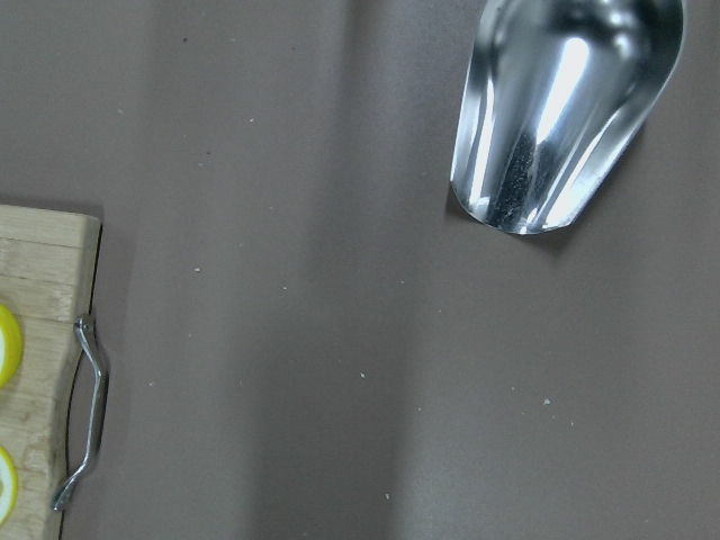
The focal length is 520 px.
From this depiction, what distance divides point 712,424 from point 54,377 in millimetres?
377

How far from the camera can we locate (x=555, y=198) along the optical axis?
280 millimetres

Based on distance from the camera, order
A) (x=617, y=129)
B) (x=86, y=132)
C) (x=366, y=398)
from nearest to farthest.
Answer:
1. (x=617, y=129)
2. (x=366, y=398)
3. (x=86, y=132)

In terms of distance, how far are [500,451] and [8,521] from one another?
294 mm

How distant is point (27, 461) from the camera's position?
0.309m

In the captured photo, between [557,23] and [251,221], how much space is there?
203 mm

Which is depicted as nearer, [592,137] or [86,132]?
[592,137]

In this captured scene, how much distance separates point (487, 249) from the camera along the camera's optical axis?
0.299 meters

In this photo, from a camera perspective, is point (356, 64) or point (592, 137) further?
point (356, 64)

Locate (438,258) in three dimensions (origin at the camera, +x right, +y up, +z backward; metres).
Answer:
(0.045, 0.006, -0.302)

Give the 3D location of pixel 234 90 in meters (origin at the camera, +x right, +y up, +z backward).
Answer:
(-0.077, 0.109, -0.320)

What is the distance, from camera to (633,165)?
0.290m

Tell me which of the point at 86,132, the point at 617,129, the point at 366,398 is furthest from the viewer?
the point at 86,132

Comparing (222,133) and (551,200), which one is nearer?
(551,200)

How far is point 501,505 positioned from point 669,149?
0.726 ft

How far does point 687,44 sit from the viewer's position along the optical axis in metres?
0.289

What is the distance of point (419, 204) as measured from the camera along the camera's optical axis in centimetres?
30.4

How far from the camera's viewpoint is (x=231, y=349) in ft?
1.033

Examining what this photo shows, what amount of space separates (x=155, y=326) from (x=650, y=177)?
30.3 centimetres

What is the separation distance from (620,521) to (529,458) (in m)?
0.059

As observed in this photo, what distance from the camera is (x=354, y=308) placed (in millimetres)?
307

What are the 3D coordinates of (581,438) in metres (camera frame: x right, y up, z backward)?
(0.123, -0.095, -0.289)

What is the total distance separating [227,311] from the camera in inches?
12.43
